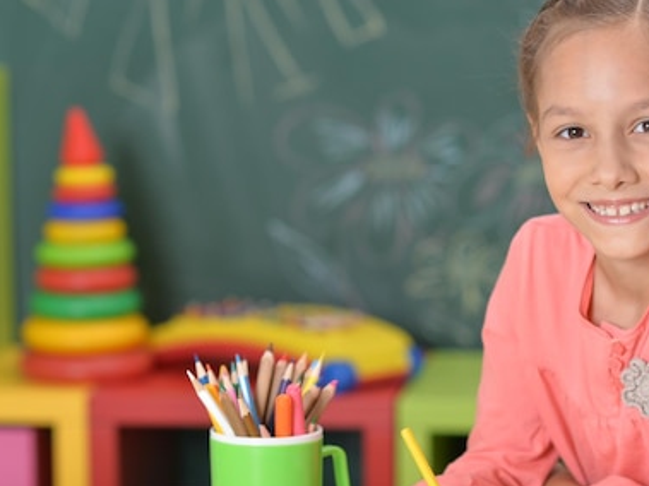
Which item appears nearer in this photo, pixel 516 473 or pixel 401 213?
pixel 516 473

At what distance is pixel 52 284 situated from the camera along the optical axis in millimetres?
2574

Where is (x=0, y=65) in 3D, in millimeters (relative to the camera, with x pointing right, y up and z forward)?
(-496, 271, 2812)

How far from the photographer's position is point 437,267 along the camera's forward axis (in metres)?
2.75

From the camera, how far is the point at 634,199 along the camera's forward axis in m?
1.39

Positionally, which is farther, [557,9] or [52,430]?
[52,430]

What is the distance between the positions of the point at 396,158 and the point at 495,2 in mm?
272

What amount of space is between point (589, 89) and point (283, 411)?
0.34m

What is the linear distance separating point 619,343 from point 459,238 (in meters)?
1.31

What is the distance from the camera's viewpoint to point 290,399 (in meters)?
1.37

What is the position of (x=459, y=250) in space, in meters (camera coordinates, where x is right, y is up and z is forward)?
(0.20, -0.01, 2.74)

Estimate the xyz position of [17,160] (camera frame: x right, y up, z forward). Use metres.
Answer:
(-0.47, 0.13, 2.82)

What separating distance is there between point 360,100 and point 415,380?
453 millimetres

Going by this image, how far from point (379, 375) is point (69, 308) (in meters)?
0.45

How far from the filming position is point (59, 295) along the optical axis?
8.45 ft

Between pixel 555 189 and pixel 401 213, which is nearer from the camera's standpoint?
pixel 555 189

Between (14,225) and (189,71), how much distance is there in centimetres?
37

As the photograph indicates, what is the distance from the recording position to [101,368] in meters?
2.55

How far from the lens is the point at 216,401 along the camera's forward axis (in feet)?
4.53

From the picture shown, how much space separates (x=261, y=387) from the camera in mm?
1408

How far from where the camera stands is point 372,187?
2747 millimetres
